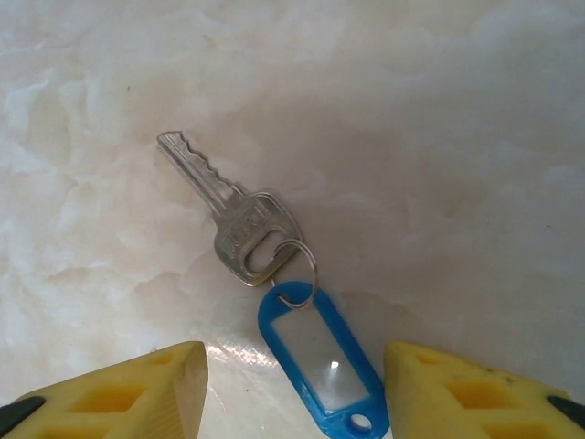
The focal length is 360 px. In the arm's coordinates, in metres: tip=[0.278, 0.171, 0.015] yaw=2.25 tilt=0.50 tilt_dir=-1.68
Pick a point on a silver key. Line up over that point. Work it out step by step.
Silver key: at (233, 215)
Where the gripper would land: (303, 348)
Error right in the image ≈ -0.021 m
Error up in the image ≈ 0.036 m
Image right, in the arm's axes = (cos(yaw), sin(yaw)) = (cos(2.25), sin(2.25)) = (-0.628, 0.778)
Image up, in the arm's axes = (-sin(yaw), cos(yaw)) = (-0.778, -0.628)
Move = error right * image right + error up * image up = -0.021 * (-0.628, 0.778) + 0.036 * (-0.778, -0.628) = (-0.015, -0.039) m
New position = tip + move = (0.278, 0.171) + (-0.015, -0.039) = (0.263, 0.132) m
Distance to move = sqrt((-0.015)^2 + (-0.039)^2) = 0.042 m
Lined up before the move (within 0.02 m)? 0.042 >= 0.02, so no
